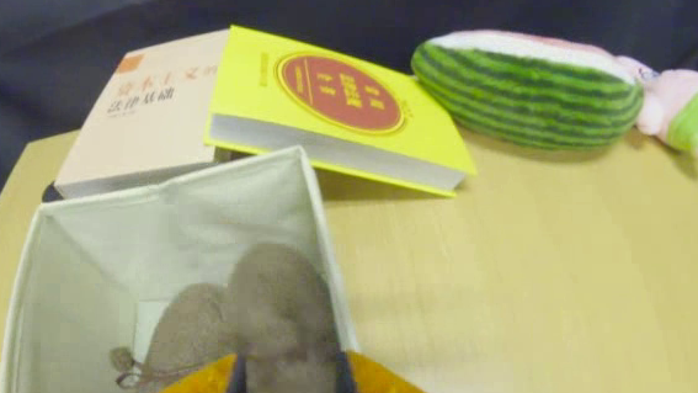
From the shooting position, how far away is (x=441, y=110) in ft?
1.458

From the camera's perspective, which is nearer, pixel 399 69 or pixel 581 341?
pixel 581 341

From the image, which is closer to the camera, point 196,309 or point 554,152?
point 196,309

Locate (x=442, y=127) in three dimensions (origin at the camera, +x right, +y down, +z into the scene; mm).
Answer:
(102, -84, 414)

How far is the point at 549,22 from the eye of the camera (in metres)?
0.583

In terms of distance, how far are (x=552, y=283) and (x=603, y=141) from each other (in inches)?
8.44

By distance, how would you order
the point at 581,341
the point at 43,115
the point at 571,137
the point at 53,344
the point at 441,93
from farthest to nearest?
1. the point at 43,115
2. the point at 441,93
3. the point at 571,137
4. the point at 581,341
5. the point at 53,344

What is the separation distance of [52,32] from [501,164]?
71.2 centimetres

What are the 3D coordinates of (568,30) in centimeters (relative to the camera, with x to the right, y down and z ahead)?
(42.7, -35.0, 59.5)

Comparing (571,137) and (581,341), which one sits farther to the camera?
(571,137)

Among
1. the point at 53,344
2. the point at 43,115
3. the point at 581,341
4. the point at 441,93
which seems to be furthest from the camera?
the point at 43,115

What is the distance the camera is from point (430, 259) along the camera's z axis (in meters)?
0.360

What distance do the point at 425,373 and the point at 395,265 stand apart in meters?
0.117

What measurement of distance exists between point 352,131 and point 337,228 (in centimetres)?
11.4

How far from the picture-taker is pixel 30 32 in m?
0.444

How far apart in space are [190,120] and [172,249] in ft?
0.487

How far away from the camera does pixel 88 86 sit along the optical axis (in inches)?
21.64

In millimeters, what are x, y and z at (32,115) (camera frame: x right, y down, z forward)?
(-591, -184, 560)

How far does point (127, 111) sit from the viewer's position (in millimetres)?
366

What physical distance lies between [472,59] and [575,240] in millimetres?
242

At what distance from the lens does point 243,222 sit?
0.849ft

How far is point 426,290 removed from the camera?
0.336 m

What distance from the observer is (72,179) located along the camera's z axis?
1.011 ft
